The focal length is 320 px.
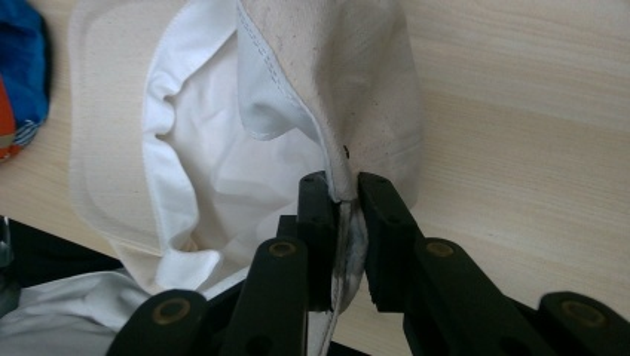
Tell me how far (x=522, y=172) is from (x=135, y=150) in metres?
0.269

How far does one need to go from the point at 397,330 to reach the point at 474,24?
0.650 ft

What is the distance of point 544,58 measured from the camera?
173mm

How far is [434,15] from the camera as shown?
18.3 cm

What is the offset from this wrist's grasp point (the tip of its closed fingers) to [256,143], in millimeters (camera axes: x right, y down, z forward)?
(-48, -30, 106)

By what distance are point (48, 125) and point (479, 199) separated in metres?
0.339

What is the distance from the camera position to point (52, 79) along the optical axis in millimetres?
262

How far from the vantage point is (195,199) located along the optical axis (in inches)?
8.94

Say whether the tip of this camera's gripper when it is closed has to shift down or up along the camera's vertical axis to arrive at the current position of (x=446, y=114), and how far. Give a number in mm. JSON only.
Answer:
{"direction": "up", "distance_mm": 44}

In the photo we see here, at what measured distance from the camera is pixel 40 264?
398 mm

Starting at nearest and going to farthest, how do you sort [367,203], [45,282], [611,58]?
1. [367,203]
2. [611,58]
3. [45,282]

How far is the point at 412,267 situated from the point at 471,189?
0.141m

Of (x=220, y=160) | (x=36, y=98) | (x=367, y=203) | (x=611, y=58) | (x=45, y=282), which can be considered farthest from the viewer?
(x=45, y=282)

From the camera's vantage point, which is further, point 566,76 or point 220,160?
point 220,160

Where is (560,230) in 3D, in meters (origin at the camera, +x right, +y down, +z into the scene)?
(0.143, 0.031, 0.186)

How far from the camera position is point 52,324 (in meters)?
0.357

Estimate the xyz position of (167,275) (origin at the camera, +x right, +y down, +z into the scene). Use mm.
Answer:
(-106, 70, 232)

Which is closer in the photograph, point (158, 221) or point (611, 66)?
point (611, 66)

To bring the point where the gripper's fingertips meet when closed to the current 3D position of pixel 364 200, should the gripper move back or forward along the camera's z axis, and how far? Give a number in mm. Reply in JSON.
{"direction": "back", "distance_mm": 22}

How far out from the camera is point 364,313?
22.6 cm

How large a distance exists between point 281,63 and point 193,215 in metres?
0.168

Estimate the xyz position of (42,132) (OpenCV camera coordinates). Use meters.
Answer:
(-0.233, -0.039, 0.275)

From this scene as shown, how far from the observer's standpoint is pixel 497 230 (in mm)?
195

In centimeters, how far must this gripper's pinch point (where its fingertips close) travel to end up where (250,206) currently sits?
12.5

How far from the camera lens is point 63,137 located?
10.62 inches

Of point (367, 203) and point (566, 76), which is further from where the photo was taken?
point (566, 76)

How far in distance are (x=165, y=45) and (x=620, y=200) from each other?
0.292 meters
